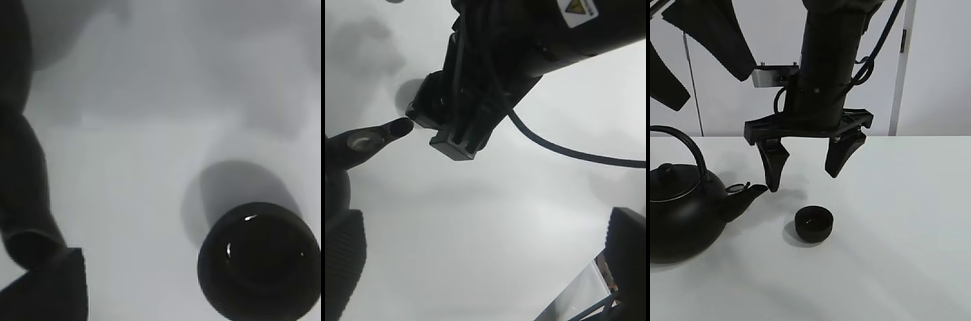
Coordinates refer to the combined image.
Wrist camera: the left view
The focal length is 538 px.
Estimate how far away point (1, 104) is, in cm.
16.2
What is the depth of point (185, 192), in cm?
23.8
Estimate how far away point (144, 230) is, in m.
0.245
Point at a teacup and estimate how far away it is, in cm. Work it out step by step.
Pixel: (261, 263)
Opposite edges: (216, 222), (306, 312)
Size in pixels = √((306 − 216)² + (312 − 222)²) = 127 px
True size ≈ 5.2 cm
Distance from the camera = focal length × true size ÷ size in pixels = 538 × 5.2 ÷ 127 = 22.0 cm
